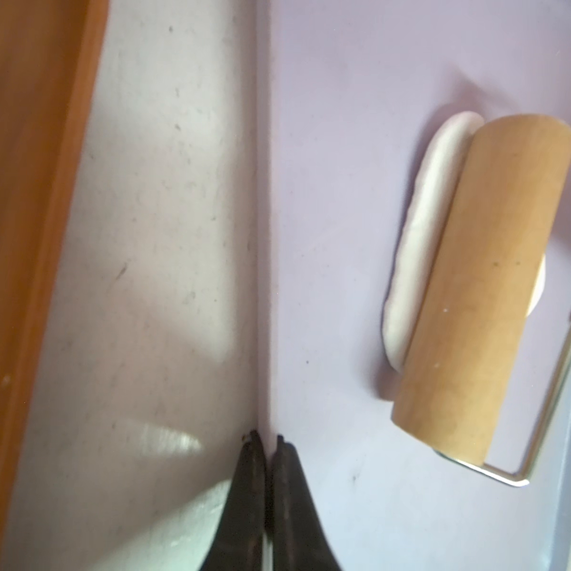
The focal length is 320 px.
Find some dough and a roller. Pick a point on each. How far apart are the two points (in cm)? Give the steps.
Dough: pixel (445, 153), depth ≈ 11.8 cm
Roller: pixel (470, 379), depth ≈ 10.5 cm
Difference in the image plane ≈ 7.4 cm
Depth difference = 11.8 - 10.5 = 1.3 cm
Total distance = √(difference in the image plane² + depth difference²) = √(7.4² + 1.3²) = 7.5 cm
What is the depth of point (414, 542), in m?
0.139
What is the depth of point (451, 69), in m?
0.117
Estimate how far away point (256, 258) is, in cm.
8.9
